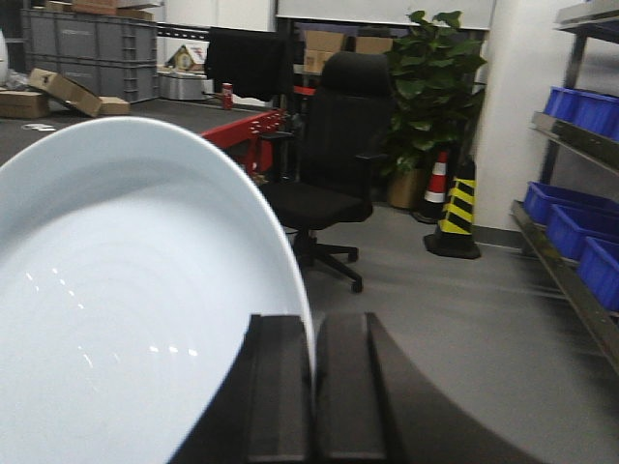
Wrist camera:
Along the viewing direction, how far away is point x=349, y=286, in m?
That's 2.409 m.
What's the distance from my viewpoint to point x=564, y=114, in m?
Close to 2.276 m.
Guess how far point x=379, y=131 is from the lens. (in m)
I'd estimate 2.357 m.
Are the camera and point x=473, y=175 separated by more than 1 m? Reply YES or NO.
YES
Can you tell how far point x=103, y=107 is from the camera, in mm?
About 2209 mm.
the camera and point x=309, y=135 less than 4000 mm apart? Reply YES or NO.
YES
